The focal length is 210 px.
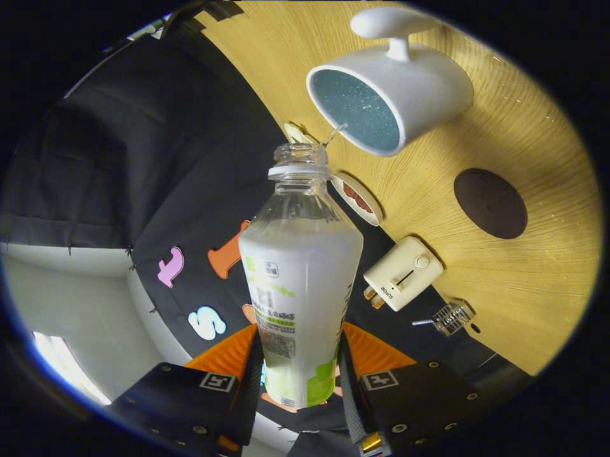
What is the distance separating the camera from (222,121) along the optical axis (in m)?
0.887

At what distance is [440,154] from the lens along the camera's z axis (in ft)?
0.598

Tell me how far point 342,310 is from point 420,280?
0.363m

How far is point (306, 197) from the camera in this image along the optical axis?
0.308 feet

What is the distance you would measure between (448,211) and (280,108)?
1.617ft

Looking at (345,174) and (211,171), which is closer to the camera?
(345,174)

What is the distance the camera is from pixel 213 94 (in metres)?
0.718

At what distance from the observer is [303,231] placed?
0.082 meters

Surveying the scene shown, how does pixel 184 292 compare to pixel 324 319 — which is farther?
pixel 184 292

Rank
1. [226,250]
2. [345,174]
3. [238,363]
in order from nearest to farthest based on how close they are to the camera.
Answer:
[238,363]
[345,174]
[226,250]

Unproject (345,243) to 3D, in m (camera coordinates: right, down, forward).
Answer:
(0.016, 0.007, 0.083)

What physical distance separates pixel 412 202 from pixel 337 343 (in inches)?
12.16

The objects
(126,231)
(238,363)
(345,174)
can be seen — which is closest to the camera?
(238,363)

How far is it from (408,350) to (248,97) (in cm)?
149.5

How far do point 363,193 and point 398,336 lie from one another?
1.945ft

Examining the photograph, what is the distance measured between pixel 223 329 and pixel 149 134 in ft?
3.776

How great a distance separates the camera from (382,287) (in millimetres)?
398

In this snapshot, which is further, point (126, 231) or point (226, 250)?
point (126, 231)

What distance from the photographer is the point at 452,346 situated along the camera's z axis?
0.526 m

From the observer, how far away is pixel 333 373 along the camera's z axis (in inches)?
4.15

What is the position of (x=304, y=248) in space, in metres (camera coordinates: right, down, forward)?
(0.000, 0.009, 0.077)

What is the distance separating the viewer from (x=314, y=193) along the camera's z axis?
0.096 m

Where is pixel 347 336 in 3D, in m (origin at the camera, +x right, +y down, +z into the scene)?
(0.027, 0.077, 0.113)
